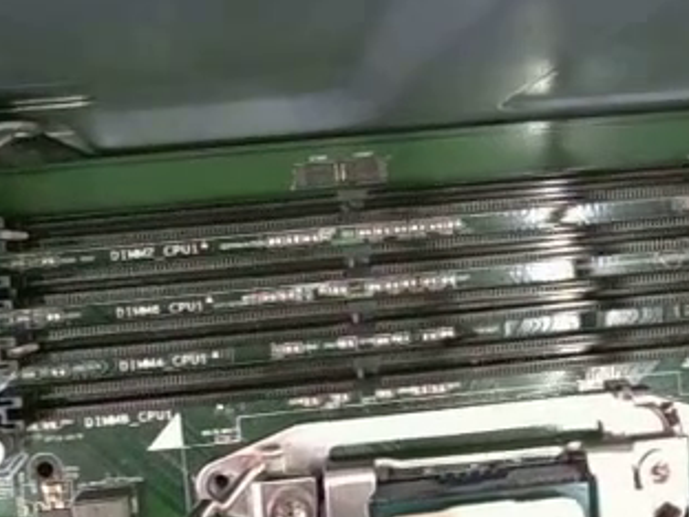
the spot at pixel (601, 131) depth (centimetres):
17.0
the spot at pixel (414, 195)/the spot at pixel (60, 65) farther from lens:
spot at pixel (414, 195)
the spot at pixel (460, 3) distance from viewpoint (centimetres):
9.7
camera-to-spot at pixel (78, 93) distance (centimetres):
13.0
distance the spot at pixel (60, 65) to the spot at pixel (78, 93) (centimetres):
1.9
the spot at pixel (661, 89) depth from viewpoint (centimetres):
16.2
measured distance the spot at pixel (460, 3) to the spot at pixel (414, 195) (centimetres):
7.1
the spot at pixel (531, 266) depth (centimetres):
16.8
